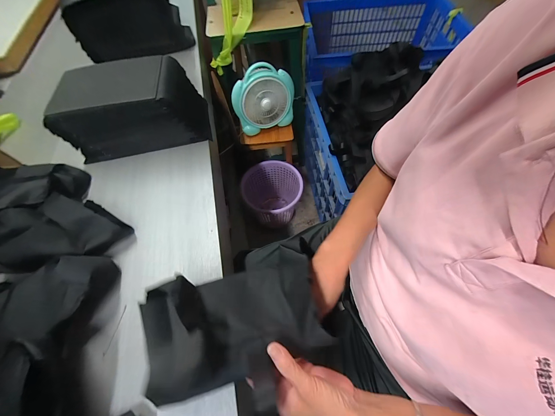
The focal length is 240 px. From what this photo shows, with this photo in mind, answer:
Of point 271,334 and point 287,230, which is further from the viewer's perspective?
point 287,230

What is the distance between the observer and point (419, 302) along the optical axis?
0.923 ft

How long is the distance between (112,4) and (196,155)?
45.9 cm

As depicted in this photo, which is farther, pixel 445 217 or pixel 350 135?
pixel 350 135

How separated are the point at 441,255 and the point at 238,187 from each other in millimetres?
1006

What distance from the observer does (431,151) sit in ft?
0.767

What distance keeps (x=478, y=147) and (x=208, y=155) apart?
499 mm

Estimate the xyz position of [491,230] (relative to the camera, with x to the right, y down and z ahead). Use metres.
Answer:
(0.169, 0.017, 0.187)

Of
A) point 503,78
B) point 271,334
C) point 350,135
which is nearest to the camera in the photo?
point 503,78

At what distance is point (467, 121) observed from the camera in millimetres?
203

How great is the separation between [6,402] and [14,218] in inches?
11.68

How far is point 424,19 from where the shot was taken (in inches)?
58.19

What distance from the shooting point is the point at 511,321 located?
0.624 feet

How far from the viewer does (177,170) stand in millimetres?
543

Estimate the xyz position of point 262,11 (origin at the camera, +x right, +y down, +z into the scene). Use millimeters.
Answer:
(-56, -724, 868)

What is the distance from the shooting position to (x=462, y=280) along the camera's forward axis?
22.3cm

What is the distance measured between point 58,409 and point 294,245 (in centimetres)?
34.9

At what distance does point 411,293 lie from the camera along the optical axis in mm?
296

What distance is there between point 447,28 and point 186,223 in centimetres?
169.7

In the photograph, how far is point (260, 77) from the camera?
828 mm

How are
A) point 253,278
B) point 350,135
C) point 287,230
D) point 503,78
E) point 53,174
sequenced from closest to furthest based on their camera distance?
point 503,78 < point 253,278 < point 53,174 < point 350,135 < point 287,230

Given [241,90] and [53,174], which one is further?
[241,90]

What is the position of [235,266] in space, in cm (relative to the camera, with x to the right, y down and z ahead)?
(-9.7, 13.6, 55.0)
